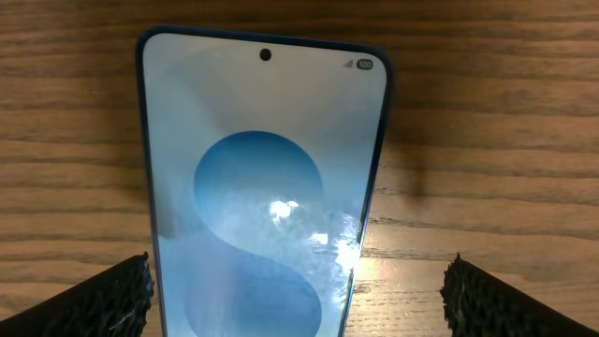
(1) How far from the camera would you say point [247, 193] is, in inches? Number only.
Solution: 4.0
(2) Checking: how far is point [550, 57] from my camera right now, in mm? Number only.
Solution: 94
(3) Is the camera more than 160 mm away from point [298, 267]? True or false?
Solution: false
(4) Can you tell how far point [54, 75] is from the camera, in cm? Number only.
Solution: 9.6
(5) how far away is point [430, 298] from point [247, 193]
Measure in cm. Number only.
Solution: 9.1
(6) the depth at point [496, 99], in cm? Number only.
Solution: 9.9
